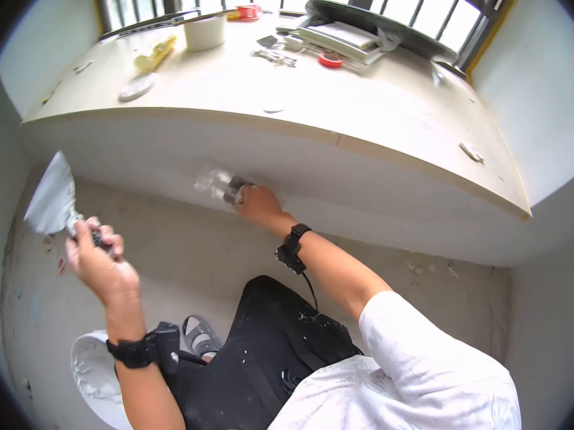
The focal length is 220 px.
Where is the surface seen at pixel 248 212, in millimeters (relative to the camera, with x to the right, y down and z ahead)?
(-79, -5, 453)

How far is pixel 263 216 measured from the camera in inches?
17.19

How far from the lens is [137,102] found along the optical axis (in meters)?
0.34

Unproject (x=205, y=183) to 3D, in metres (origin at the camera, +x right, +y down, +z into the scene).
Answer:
(-0.198, -0.074, 0.505)

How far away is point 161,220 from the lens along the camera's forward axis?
2.625 ft

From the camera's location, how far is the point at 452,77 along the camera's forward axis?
57.9 centimetres

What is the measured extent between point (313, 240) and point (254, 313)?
0.27 meters

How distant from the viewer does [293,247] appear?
0.40 metres

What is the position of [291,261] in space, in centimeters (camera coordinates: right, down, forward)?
(0.9, 9.3, 43.3)

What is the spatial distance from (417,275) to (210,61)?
1.04m

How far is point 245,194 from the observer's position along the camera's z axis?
47.5 cm

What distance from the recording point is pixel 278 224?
1.367ft

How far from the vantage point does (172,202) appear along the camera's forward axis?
2.688 ft

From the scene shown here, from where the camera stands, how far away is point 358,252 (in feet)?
2.72
